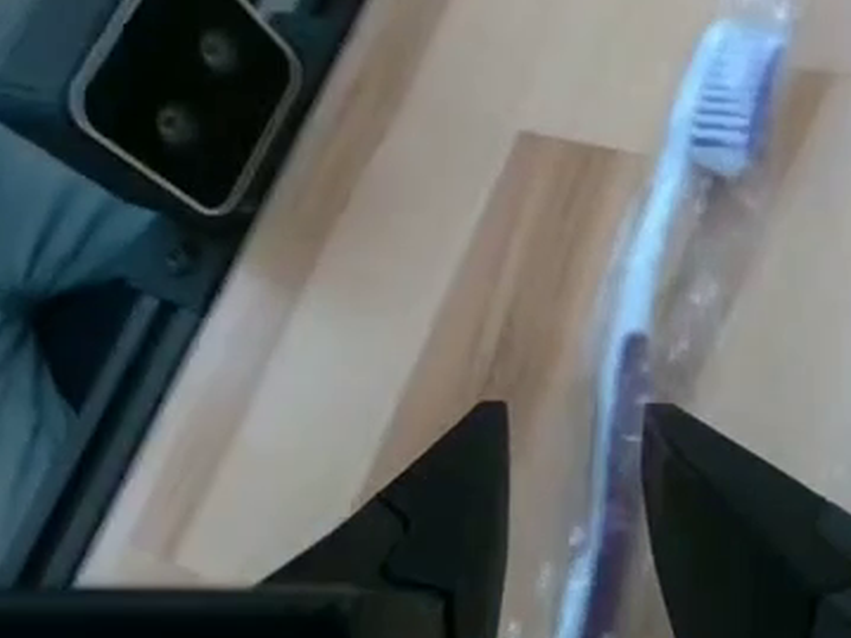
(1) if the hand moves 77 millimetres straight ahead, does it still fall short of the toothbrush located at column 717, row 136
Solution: Nope.
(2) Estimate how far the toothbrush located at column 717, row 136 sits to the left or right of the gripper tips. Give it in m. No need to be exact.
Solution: The arm's lateral step to align the jaws with the toothbrush located at column 717, row 136 is 0.03 metres to the right.
